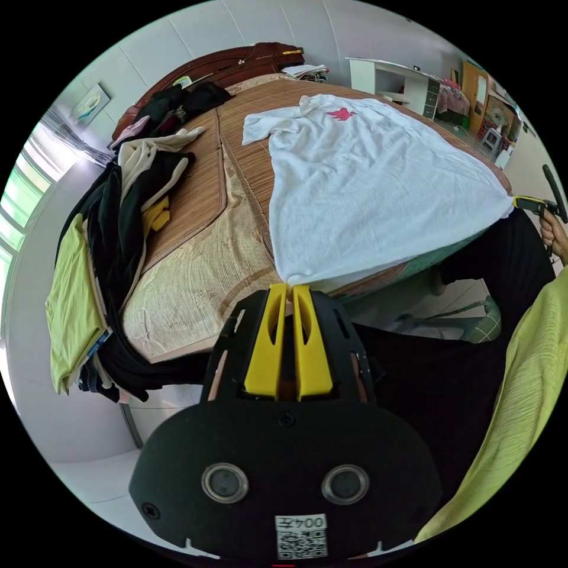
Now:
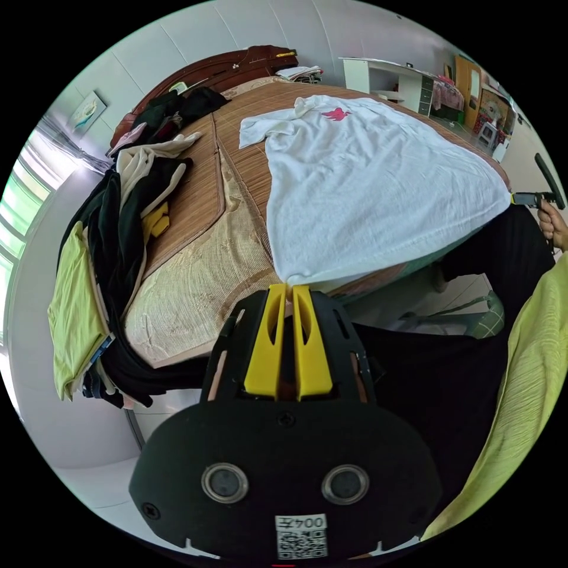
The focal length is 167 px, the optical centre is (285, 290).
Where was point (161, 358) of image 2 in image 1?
[158, 353]
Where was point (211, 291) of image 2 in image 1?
[211, 288]
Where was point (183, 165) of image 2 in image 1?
[185, 159]
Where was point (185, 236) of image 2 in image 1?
[185, 232]
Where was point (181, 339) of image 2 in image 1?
[179, 335]
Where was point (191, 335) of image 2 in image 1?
[190, 331]
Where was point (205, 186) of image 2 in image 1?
[206, 182]
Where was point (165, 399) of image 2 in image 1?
[162, 393]
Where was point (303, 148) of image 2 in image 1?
[306, 146]
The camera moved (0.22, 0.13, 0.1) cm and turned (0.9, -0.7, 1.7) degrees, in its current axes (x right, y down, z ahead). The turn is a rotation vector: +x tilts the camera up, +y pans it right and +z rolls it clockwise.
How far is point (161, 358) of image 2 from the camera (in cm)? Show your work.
Match in image 1: (158, 353)
Lens distortion: too large to triangulate
Depth by eye ≈ 21.7 cm
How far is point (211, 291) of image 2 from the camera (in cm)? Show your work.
Match in image 1: (211, 288)
Lens distortion: small
With the camera's turn undone = (211, 288) rotated by (-0.9, 0.7, -1.7) degrees = (213, 293)
Parallax in x = 213 - 211 = 2 px, too small to triangulate
Depth by eye ≈ 17.6 cm
